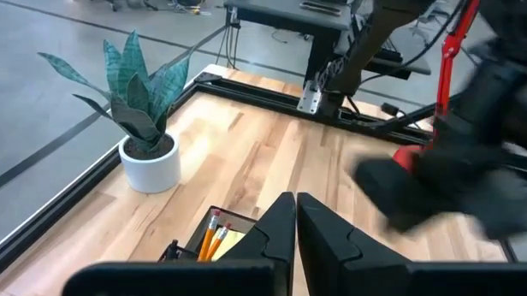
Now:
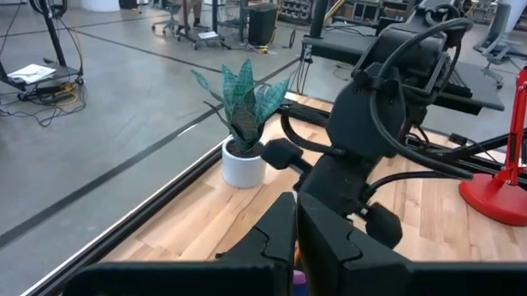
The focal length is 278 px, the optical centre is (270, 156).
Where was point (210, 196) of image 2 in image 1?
[110, 209]
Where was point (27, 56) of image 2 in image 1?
out of view
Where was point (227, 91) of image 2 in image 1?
[114, 76]
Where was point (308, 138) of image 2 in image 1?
[234, 120]
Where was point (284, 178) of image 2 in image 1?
[204, 174]
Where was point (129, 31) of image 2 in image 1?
out of view
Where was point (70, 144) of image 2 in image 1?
out of view
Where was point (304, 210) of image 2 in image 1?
on the gripper
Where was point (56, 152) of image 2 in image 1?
out of view
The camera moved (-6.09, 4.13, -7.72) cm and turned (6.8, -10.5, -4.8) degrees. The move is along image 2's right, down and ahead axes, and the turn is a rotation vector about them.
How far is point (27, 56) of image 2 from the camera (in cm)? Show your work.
In image 1: out of view, so can't triangulate
Depth ~ 316.5 cm
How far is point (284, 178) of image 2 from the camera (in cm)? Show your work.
In image 1: (204, 174)
Lens distortion: small
With the camera's turn undone = (204, 174) rotated by (-6.8, 10.5, 4.8) degrees = (253, 203)
Disparity in x = 253 - 284 = -31 px
Pixels from centre = 253 - 270 = -17 px
Depth = (focal length * move right - pixels from centre * move ahead) / disparity = (278 * (-6.09) - (-17) * (-7.72)) / (-31) = (-1693.02 - 131.24) / (-31) = -1824.26 / (-31) = 58.8 cm
